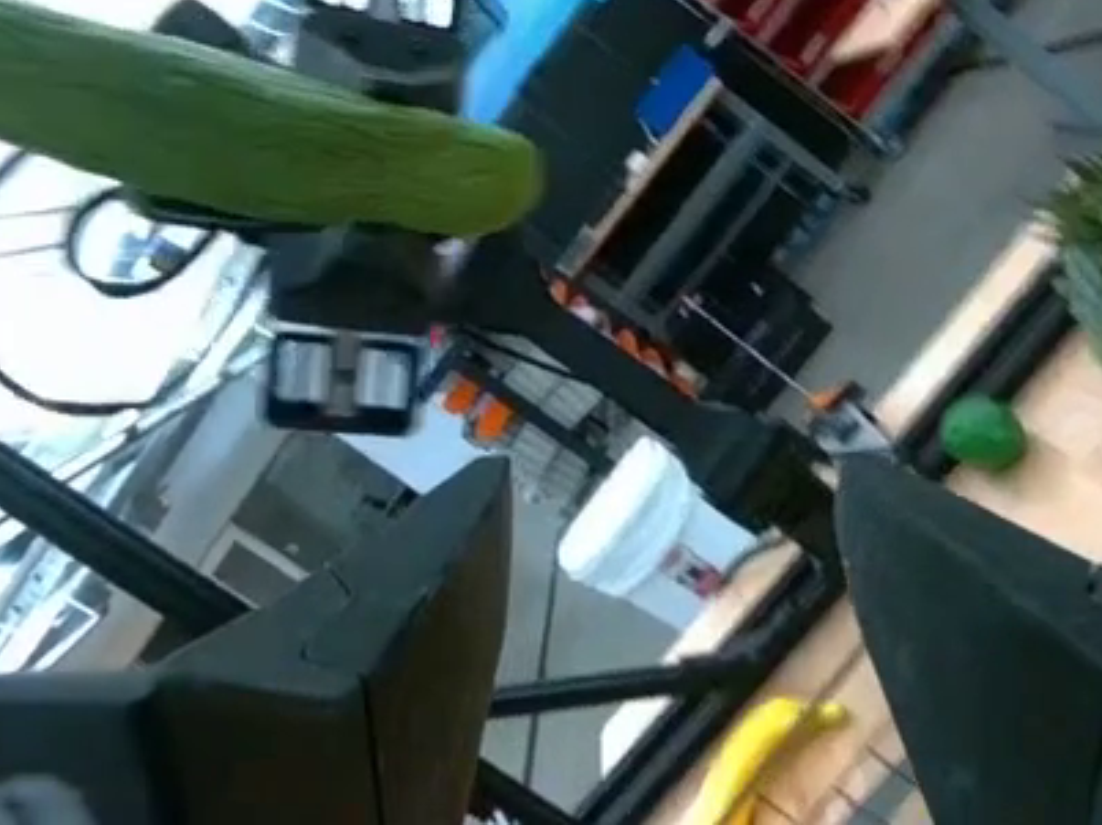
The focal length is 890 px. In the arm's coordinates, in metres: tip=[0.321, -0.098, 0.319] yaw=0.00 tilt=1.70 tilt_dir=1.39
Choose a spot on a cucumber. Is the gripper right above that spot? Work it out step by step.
Cucumber: at (209, 127)
Going straight down, the gripper lands: below the picture
Gap right in the picture ≈ -0.017 m
Gap up in the picture ≈ 0.109 m
Picture right, in the arm's axes = (cos(yaw), sin(yaw)) = (cos(0.00), sin(0.00)) = (1.000, 0.000)
Picture up, in the arm's axes = (-sin(yaw), cos(yaw)) = (0.000, 1.000)
Move = gap right × picture right + gap up × picture up = -0.017 × (1.000, 0.000) + 0.109 × (0.000, 1.000) = (-0.017, 0.109) m
New position = tip + move = (0.321, -0.098) + (-0.017, 0.109) = (0.304, 0.011) m
Distance to move = √((-0.017)² + 0.109²) = 0.110 m
Lined up (within 0.02 m)? 0.110 ≥ 0.02, so no
